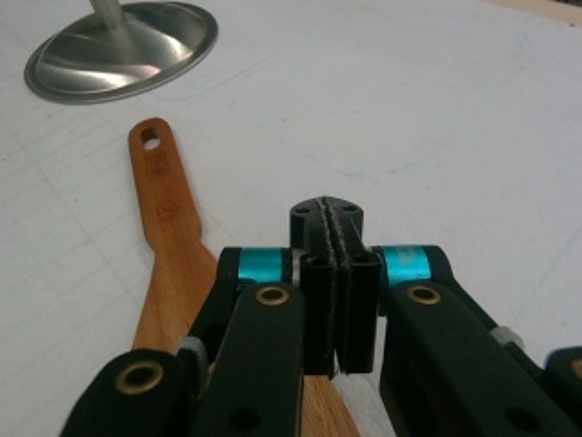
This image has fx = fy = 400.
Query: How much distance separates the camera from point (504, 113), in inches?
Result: 8.2 in
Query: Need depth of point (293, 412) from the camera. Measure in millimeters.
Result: 46 mm
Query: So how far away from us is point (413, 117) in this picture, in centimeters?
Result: 21.4 cm
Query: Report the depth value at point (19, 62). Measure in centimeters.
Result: 30.1 cm
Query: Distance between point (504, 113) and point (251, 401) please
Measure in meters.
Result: 0.214 m
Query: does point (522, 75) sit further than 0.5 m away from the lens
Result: no
